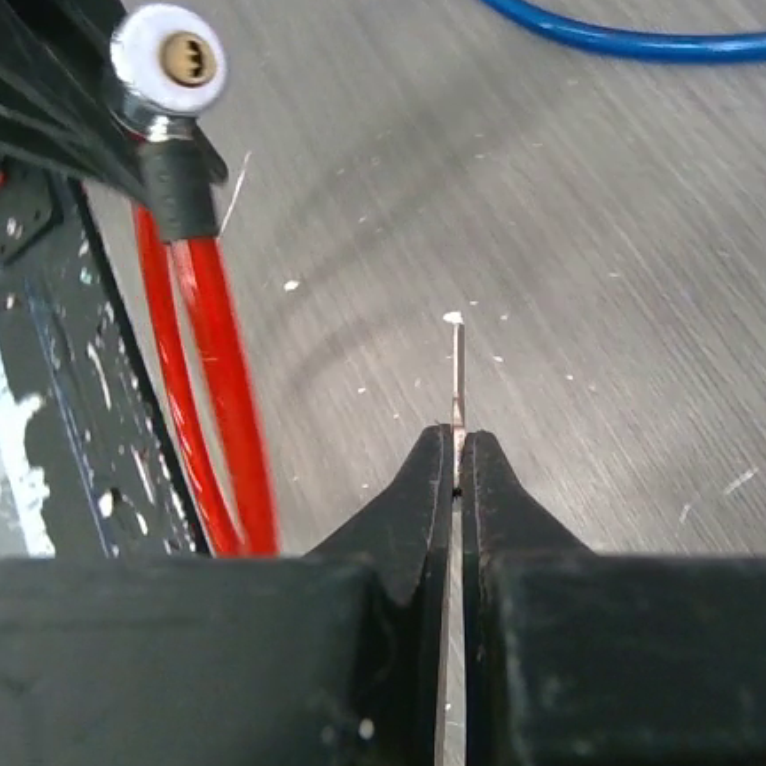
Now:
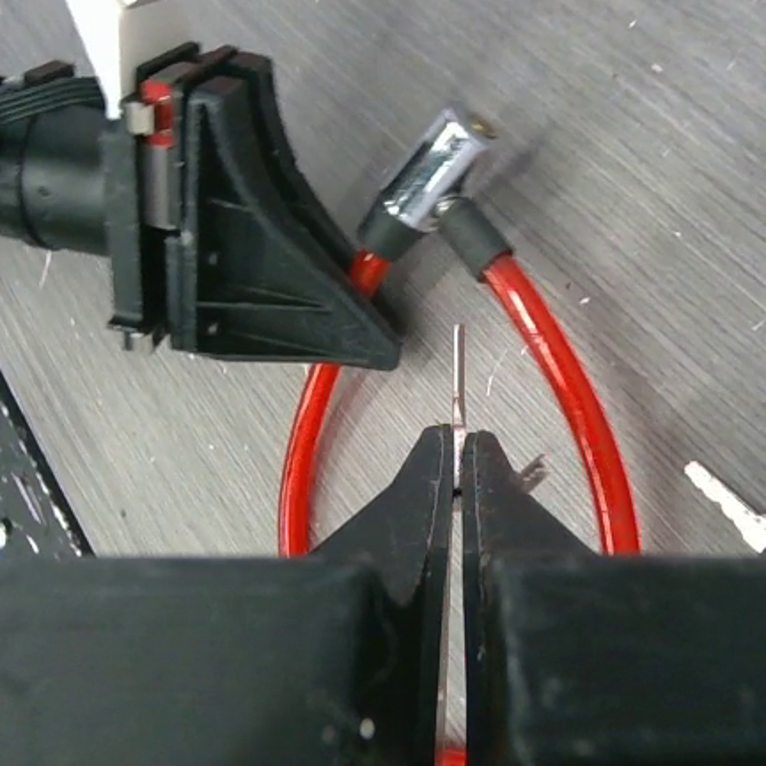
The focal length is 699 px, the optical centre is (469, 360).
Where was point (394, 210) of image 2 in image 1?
moved
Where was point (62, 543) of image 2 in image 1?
[176, 531]
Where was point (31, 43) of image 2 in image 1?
[236, 25]
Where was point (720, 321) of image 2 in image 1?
out of view
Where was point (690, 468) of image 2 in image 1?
out of view
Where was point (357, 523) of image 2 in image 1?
on the gripper
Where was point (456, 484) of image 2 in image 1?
on the gripper
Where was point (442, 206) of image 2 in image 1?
moved
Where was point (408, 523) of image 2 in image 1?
on the gripper
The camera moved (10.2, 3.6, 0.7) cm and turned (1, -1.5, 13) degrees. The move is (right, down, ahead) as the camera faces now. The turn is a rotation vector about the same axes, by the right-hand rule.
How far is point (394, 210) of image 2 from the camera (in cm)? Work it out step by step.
Match in image 1: it moved, so can't triangulate
Depth ≈ 24.1 cm
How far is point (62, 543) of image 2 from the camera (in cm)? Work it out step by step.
Match in image 1: (176, 531)
Lens distortion: small
With the camera's turn undone = (176, 531) rotated by (-1, 1.5, -13) degrees = (243, 601)
Disparity in x = 243 - 62 = 181 px
Pixels from centre = 243 - 469 = -226 px
Depth = (focal length × move right - pixels from centre × move ahead) / disparity = (699 × 10.2 - (-226) × 0.7) / 181 = (7129.8 - (-158.2)) / 181 = 7288 / 181 = 40.3 cm
